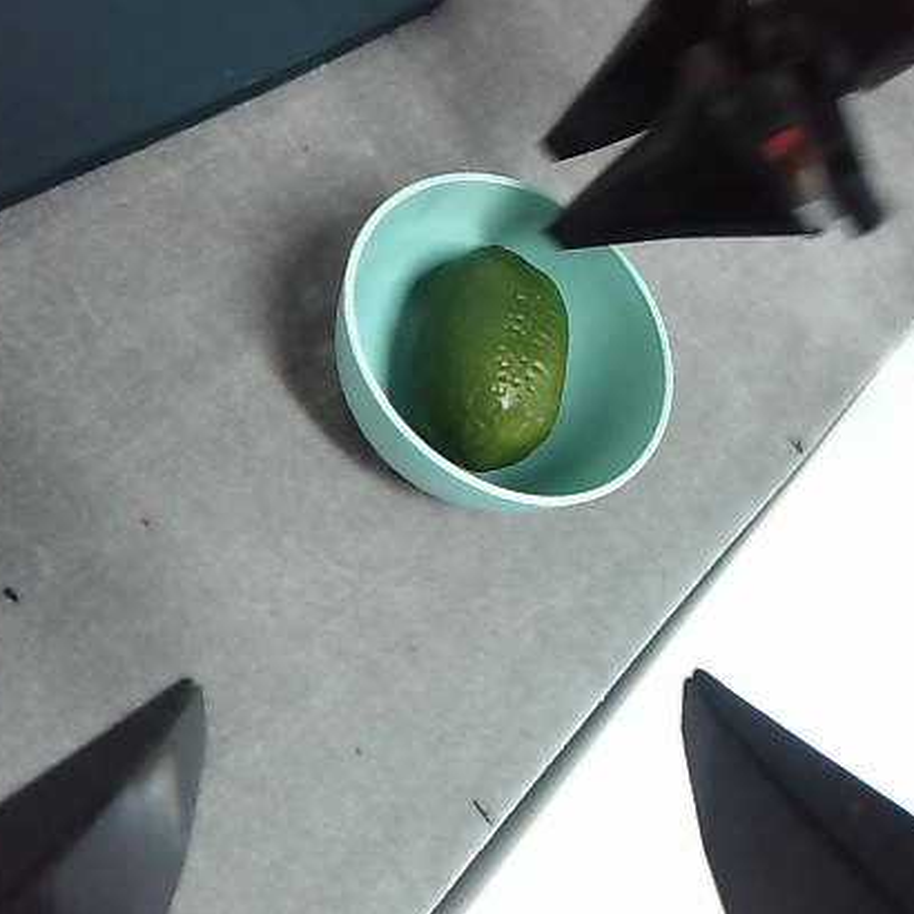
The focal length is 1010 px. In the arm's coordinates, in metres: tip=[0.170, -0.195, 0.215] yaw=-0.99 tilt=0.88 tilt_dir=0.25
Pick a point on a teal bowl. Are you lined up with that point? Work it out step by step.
Teal bowl: pixel (389, 259)
Going straight down, the gripper lands at: (194, 856)
Offset right in the picture ≈ 0.040 m
Offset up in the picture ≈ 0.195 m
Picture right, in the arm's axes = (cos(yaw), sin(yaw)) = (cos(-0.99), sin(-0.99)) = (0.549, -0.836)
Picture up, in the arm's axes = (-sin(yaw), cos(yaw)) = (0.836, 0.549)
Move = offset right × picture right + offset up × picture up = 0.040 × (0.549, -0.836) + 0.195 × (0.836, 0.549) = (0.185, 0.074) m
Goal = tip + move = (0.170, -0.195) + (0.185, 0.074) = (0.355, -0.121) m
Length of the move = √(0.185² + 0.074²) = 0.199 m
Lined up (within 0.02 m)? 0.199 ≥ 0.02, so no
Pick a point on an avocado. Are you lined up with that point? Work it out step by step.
Avocado: pixel (491, 355)
Going straight down, the gripper lands at: (194, 856)
Offset right in the picture ≈ 0.073 m
Offset up in the picture ≈ 0.154 m
Picture right, in the arm's axes = (cos(yaw), sin(yaw)) = (cos(-0.99), sin(-0.99)) = (0.549, -0.836)
Picture up, in the arm's axes = (-sin(yaw), cos(yaw)) = (0.836, 0.549)
Move = offset right × picture right + offset up × picture up = 0.073 × (0.549, -0.836) + 0.154 × (0.836, 0.549) = (0.169, 0.024) m
Goal = tip + move = (0.170, -0.195) + (0.169, 0.024) = (0.339, -0.171) m
Length of the move = √(0.169² + 0.024²) = 0.171 m
Lined up (within 0.02 m)? 0.171 ≥ 0.02, so no
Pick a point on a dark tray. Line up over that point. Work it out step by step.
Dark tray: pixel (121, 39)
Going straight down, the gripper lands at: (194, 856)
Offset right in the picture ≈ -0.060 m
Offset up in the picture ≈ 0.274 m
Picture right, in the arm's axes = (cos(yaw), sin(yaw)) = (cos(-0.99), sin(-0.99)) = (0.549, -0.836)
Picture up, in the arm's axes = (-sin(yaw), cos(yaw)) = (0.836, 0.549)
Move = offset right × picture right + offset up × picture up = -0.060 × (0.549, -0.836) + 0.274 × (0.836, 0.549) = (0.196, 0.201) m
Goal = tip + move = (0.170, -0.195) + (0.196, 0.201) = (0.366, 0.006) m
Length of the move = √(0.196² + 0.201²) = 0.281 m
Lined up to begin with (within 0.02 m)? 0.281 ≥ 0.02, so no
